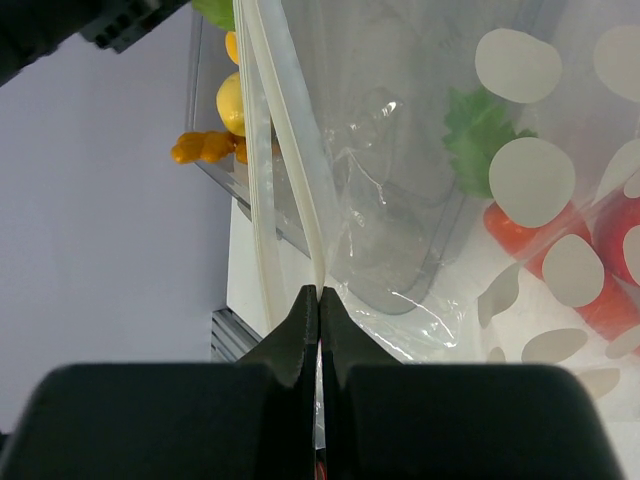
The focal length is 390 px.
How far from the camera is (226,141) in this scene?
48.0 cm

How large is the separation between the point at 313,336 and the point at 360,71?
277 mm

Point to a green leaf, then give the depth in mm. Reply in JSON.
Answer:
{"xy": [475, 139], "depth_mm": 283}

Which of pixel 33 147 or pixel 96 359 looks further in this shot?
pixel 96 359

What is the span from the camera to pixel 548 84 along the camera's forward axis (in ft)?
0.806

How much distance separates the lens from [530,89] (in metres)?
0.252

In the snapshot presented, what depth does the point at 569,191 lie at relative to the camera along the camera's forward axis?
9.85 inches

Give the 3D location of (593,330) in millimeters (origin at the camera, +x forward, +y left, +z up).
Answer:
(255, -177, -57)

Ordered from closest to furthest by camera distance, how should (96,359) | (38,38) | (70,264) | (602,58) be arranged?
(38,38) < (602,58) < (70,264) < (96,359)

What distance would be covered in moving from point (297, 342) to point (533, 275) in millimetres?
242

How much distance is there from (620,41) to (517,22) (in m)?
0.059

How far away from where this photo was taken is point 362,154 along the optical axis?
333mm

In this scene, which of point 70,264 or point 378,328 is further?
point 70,264

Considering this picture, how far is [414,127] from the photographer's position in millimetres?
311

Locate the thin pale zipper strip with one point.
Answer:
(290, 150)

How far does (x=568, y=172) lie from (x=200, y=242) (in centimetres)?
56.5

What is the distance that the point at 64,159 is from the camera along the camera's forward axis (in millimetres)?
505

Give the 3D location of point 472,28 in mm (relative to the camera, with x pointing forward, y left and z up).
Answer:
(268, -103, 149)

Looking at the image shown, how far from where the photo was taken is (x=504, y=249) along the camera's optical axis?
28.8 cm
